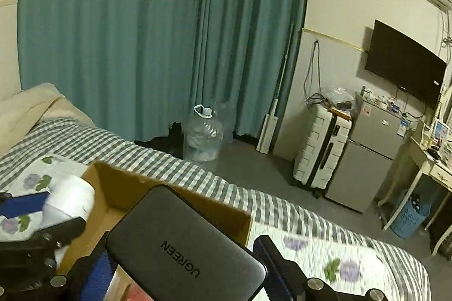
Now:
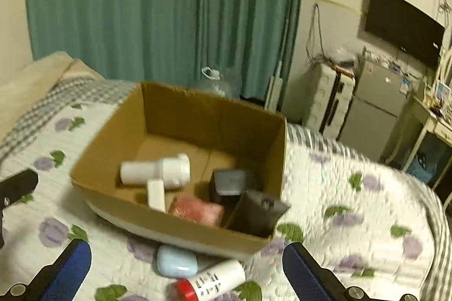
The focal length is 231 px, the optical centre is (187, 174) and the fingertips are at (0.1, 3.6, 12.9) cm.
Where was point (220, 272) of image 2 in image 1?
out of view
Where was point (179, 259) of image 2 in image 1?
out of view
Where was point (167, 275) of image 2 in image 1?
out of view
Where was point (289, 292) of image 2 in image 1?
out of view
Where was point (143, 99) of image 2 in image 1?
[100, 179]
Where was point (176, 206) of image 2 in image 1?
[127, 298]
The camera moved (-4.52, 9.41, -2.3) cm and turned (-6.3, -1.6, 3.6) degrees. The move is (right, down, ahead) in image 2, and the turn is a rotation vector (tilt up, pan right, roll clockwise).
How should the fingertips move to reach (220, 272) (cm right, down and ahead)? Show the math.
Same point in image 1: out of view, so can't triangulate
Depth ≈ 22.9 cm
Right of the camera ≈ 3.6 cm
Down from the camera ≈ 10.4 cm
Offset = (right, down, depth) − fingertips = (3.6, 10.4, 22.9) − (0.1, 3.6, 12.9) = (3.5, 6.8, 10.0) cm
Is that point where the fingertips would close? no
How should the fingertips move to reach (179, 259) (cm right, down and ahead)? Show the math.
Same point in image 1: out of view, so can't triangulate
Depth ≈ 25.4 cm
Right of the camera ≈ -0.9 cm
Down from the camera ≈ 9.8 cm
Offset = (right, down, depth) − fingertips = (-0.9, 9.8, 25.4) − (0.1, 3.6, 12.9) = (-1.0, 6.2, 12.5) cm
Is that point where the fingertips would close? no
